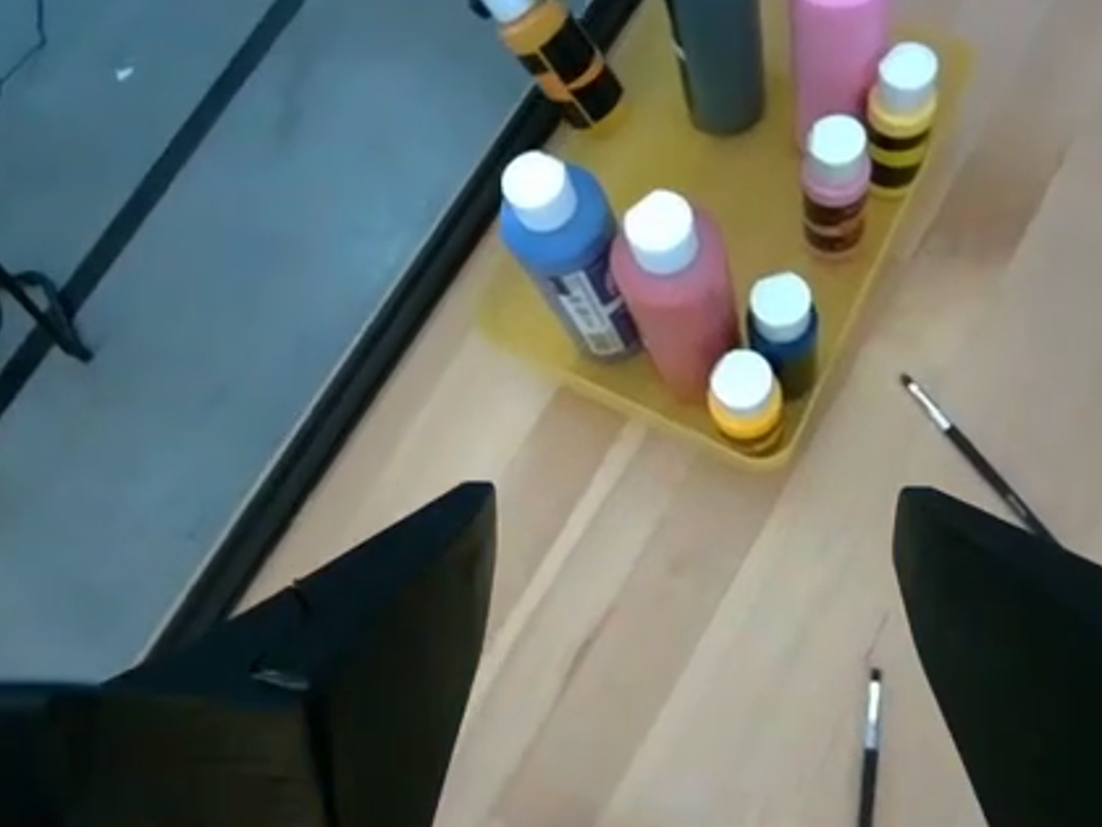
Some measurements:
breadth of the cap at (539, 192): 1.3 inches
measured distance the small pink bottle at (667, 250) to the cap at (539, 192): 2.4 inches
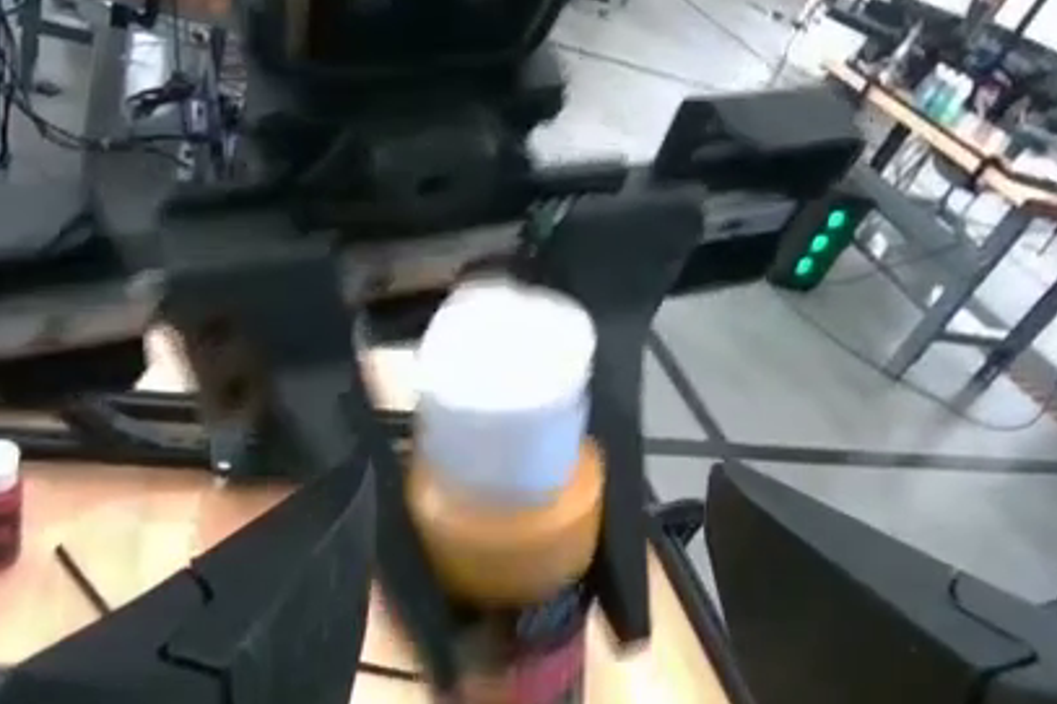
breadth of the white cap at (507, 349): 1.0 inches
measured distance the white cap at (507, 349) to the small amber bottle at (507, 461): 0.7 inches
